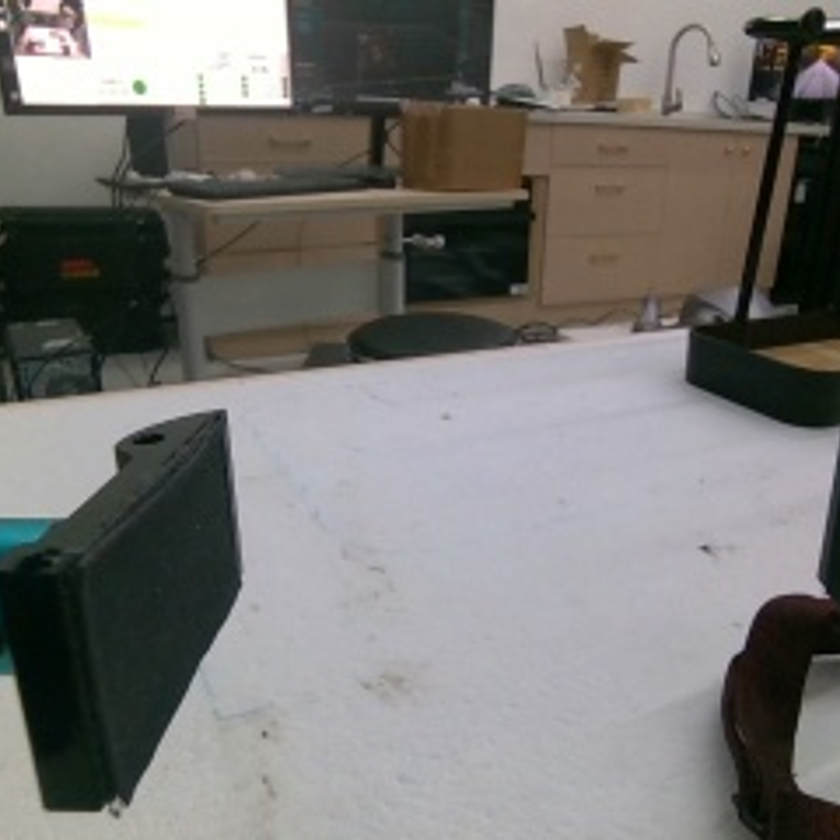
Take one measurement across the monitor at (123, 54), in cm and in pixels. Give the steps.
True size ≈ 57.2 cm
Opposite edges: (1, 54), (288, 54)
Apparent size = 288 - 1 = 287 px
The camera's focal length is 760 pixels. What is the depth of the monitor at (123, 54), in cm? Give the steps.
Depth = focal length × true size / apparent size = 760 × 57.2 / 287 = 151.5 cm
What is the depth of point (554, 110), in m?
2.791
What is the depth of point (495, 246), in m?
2.884
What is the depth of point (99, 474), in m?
0.311
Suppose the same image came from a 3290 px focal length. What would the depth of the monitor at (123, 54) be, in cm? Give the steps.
Depth = focal length × true size / apparent size = 3290 × 57.2 / 287 = 655.7 cm
